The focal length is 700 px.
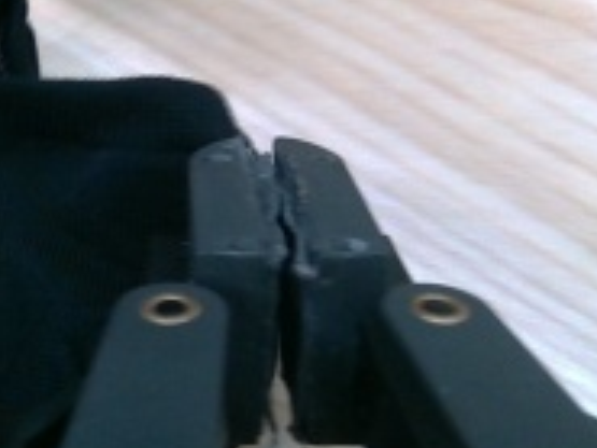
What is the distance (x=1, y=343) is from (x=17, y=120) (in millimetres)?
43

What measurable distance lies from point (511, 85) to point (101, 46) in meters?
0.087

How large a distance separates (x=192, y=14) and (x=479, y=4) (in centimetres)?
6.3

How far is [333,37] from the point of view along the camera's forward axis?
0.151m

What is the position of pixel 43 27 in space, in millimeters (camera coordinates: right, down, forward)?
(-59, -45, 153)

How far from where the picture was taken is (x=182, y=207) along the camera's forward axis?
0.380ft

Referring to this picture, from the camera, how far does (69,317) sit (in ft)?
0.349

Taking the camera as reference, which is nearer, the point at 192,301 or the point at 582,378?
the point at 192,301

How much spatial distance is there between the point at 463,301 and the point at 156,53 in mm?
99

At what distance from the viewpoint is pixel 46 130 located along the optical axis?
0.124m

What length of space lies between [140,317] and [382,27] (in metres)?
0.104

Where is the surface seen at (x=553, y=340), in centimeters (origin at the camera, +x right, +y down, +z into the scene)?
(4.2, 1.9, 12.6)

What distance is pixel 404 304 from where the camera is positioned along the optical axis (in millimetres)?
75

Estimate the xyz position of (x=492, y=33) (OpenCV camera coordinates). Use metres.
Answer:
(0.040, -0.040, 0.151)

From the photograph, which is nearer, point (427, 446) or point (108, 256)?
point (427, 446)

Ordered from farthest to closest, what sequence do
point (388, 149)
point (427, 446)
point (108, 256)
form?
point (388, 149) → point (108, 256) → point (427, 446)

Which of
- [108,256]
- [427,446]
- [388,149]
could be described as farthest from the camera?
[388,149]

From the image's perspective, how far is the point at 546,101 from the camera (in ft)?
0.473

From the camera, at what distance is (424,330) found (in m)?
0.071

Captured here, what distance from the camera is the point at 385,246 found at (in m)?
0.080

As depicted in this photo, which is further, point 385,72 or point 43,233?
point 385,72

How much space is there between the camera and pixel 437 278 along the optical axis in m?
0.130

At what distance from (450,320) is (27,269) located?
7.1 cm
